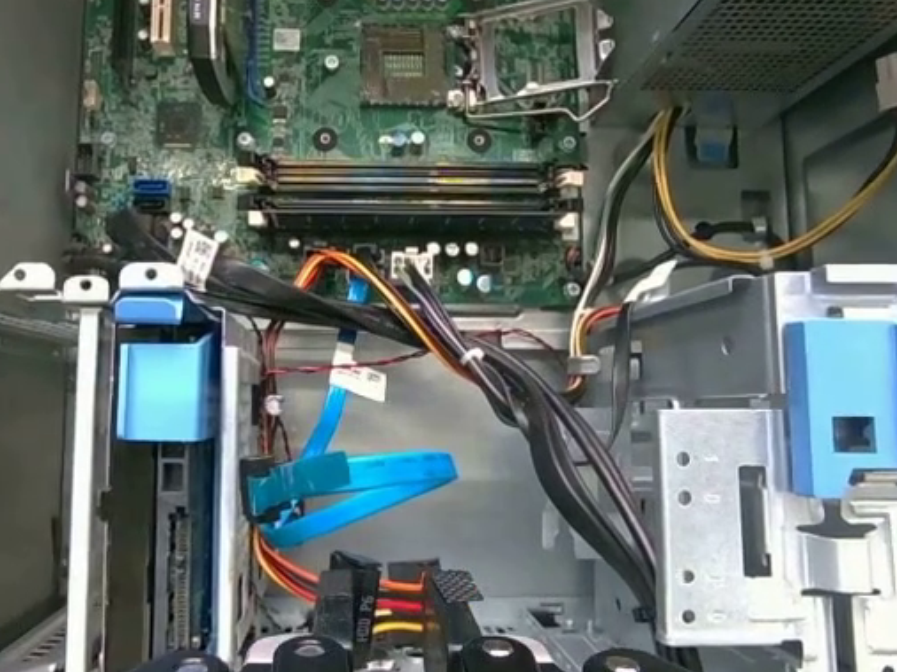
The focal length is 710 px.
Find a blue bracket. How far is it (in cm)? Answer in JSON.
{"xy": [851, 369], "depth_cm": 17.7}
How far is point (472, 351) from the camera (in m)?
0.27
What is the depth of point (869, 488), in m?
0.18
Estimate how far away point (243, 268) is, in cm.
26.4
